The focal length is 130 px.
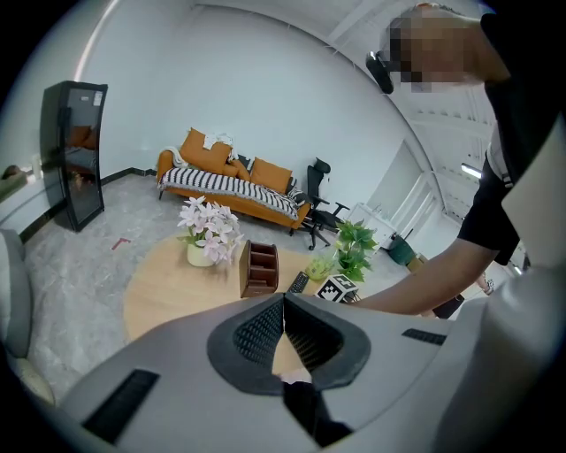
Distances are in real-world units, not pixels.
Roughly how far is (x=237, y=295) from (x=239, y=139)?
1824 mm

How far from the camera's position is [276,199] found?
153.5 centimetres

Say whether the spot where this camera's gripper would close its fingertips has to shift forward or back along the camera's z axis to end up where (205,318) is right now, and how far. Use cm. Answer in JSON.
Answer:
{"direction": "back", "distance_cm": 4.4}

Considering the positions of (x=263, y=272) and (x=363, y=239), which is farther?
(x=363, y=239)

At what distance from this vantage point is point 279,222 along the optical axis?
1.580 metres

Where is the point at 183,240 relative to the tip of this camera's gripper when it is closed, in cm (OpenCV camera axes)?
(-28.3, -1.9, 21.8)

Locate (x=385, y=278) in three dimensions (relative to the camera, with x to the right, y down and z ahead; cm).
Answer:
(194.0, 94.3, 204.5)

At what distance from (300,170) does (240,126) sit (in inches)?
39.84

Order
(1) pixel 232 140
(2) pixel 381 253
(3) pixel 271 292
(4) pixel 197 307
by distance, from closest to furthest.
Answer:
(4) pixel 197 307 → (3) pixel 271 292 → (1) pixel 232 140 → (2) pixel 381 253

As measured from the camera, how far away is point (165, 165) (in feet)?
3.298

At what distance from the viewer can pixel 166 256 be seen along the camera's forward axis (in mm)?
362

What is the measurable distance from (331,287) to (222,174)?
158.0cm

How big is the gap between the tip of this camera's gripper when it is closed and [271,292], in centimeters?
33.1

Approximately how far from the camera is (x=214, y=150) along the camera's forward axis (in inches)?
49.21

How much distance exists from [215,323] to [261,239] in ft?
4.620

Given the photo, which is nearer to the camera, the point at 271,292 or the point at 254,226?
the point at 271,292

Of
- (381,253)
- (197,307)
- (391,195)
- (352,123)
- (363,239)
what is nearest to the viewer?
(197,307)

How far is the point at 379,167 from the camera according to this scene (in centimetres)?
203.8

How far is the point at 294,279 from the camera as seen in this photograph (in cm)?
54.9

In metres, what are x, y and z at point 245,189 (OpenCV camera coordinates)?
(-0.384, -0.410, 1.383)

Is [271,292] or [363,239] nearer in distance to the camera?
[271,292]

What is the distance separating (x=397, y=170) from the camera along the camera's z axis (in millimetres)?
2159

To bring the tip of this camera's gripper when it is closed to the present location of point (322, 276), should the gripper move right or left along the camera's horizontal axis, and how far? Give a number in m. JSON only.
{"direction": "right", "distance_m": 0.181}

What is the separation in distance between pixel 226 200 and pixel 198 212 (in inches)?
41.10

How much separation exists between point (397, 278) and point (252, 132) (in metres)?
3.850

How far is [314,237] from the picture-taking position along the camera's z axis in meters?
1.795

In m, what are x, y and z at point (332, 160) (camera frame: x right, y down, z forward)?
(0.786, -1.041, 1.867)
